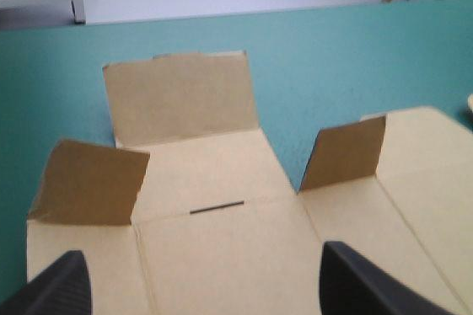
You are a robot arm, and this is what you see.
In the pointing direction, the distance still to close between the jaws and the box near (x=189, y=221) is 28.3 cm.
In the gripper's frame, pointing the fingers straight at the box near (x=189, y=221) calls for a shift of 1.0 cm to the left and 13.5 cm down.
